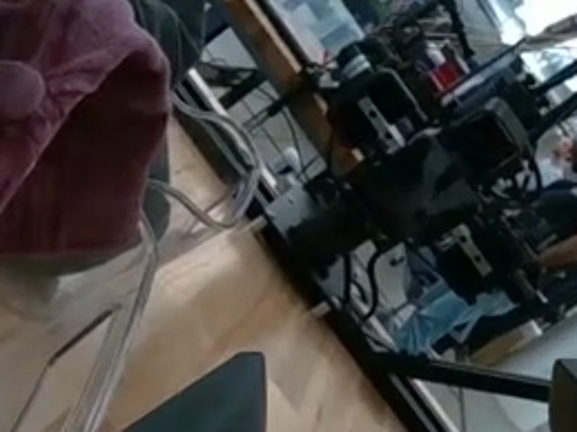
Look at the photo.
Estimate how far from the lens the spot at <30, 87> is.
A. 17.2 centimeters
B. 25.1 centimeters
A.
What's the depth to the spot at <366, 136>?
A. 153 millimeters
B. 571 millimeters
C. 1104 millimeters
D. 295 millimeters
B.
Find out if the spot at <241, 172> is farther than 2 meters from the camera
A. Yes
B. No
B.
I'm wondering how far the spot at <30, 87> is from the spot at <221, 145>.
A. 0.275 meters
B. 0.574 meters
B.
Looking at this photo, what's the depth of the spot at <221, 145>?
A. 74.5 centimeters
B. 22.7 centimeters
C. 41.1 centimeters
A.
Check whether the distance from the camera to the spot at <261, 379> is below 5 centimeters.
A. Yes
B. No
B.
